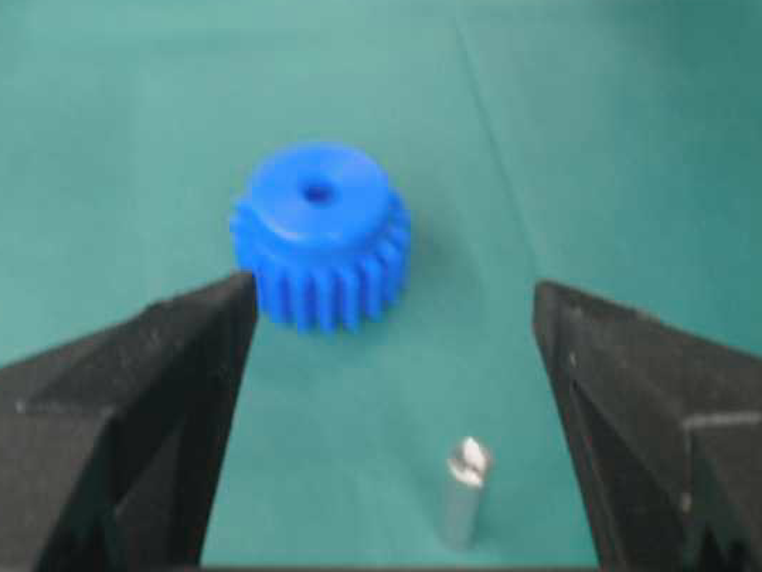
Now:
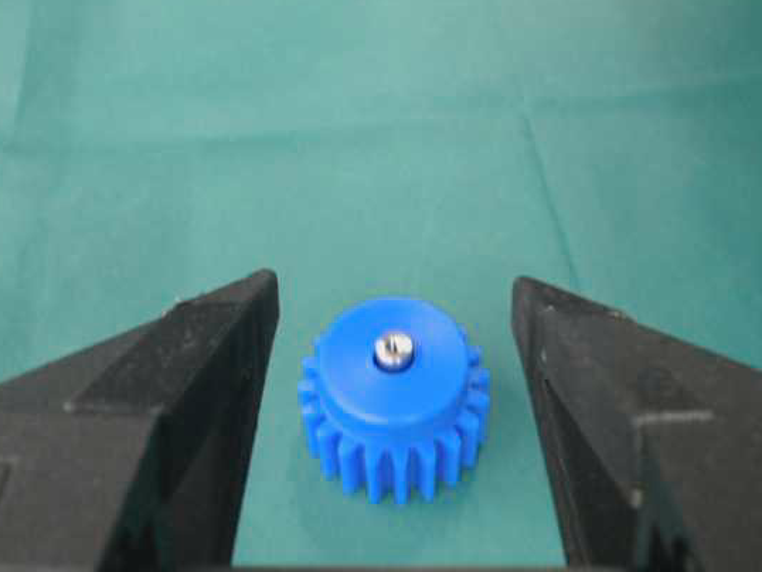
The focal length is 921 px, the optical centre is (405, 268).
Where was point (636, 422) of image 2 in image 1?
on the gripper
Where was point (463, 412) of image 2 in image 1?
[384, 243]
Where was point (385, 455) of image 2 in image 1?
[309, 278]
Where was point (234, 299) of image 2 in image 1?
on the gripper
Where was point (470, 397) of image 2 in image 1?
[391, 230]
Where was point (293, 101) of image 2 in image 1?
[238, 7]
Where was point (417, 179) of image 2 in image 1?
[352, 73]
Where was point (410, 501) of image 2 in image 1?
[335, 329]
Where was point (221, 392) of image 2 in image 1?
on the gripper
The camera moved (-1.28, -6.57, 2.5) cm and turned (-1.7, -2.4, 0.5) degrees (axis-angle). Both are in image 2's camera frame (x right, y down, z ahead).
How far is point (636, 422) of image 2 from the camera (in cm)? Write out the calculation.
Match in image 1: it moves with the camera, so can't triangulate
Estimated depth ≈ 10.0 cm
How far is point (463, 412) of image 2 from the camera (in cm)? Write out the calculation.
Match in image 1: (384, 243)
Lens distortion: small
Without the rotation = (384, 243) rotated by (1.7, 2.4, -0.5) degrees = (422, 216)
Shift in y = 216 - 412 = -196 px
Pixels from centre = 216 - 268 = -52 px
Depth = (focal length × move down - pixels from centre × move ahead) / shift = (921 × (-6.57) - (-52) × 2.5) / (-196) = (-6050.97 - (-130)) / (-196) = -5920.97 / (-196) = 30.2 cm
